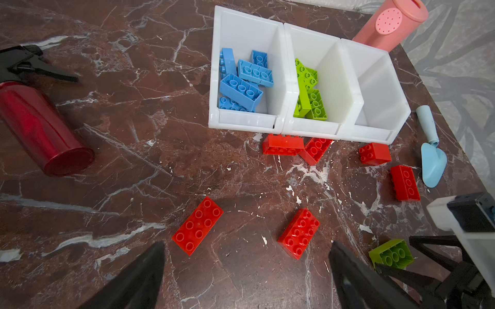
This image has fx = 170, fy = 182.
> If this photo were flipped upside down, would the lime green studded plastic brick at (317, 114) appear above the red plastic lego brick at (191, 233)?
No.
> To line the red plastic lego brick at (191, 233) up vertically with the lime green lego at (392, 254) in the picture, must the red plastic lego brick at (191, 233) slide to the right?
Yes.
> Using the usual image convention with the origin at the top-left corner, which has a greater row index: the red plastic lego brick at (191, 233) or the lime green studded plastic brick at (317, 114)?
The red plastic lego brick.
> If I stand where the camera is, which way do I move my hand to go from the lime green lego at (392, 254) to the red plastic lego brick at (191, 233), right or left?
Left.
> Adding atmospheric haze in post, where far objects fade toward gray, which of the lime green studded plastic brick at (317, 114) or the red plastic lego brick at (191, 233) would fade more toward gray?
The lime green studded plastic brick.
